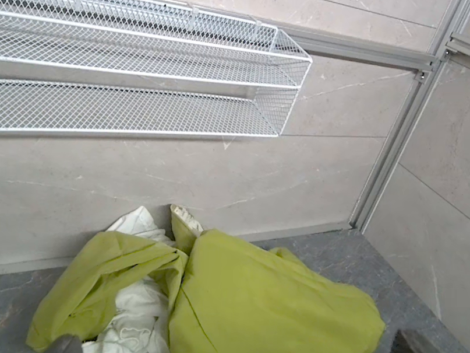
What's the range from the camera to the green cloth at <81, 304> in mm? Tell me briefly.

Depth: 510 mm.

